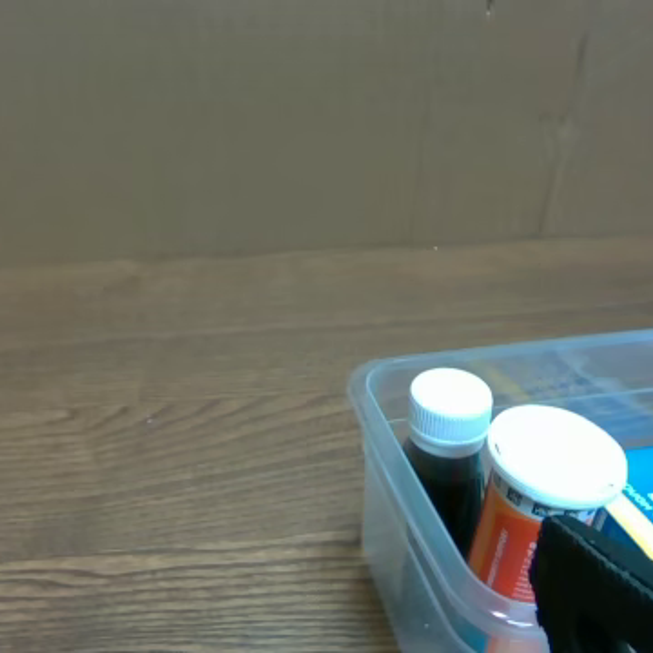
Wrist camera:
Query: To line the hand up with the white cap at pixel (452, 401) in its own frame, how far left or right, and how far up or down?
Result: Shift 7.3 centimeters to the right and 4.5 centimeters down.
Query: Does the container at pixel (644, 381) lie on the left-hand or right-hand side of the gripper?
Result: Pretty sure it's right.
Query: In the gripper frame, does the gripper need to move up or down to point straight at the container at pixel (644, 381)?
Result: In the gripper's own frame, pointing straight at the container at pixel (644, 381) requires the gripper to move down.
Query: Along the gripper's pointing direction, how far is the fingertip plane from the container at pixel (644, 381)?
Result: Estimated 17.9 centimeters.
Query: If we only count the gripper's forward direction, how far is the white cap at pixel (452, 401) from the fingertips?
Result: 10.9 centimeters along the approach axis.
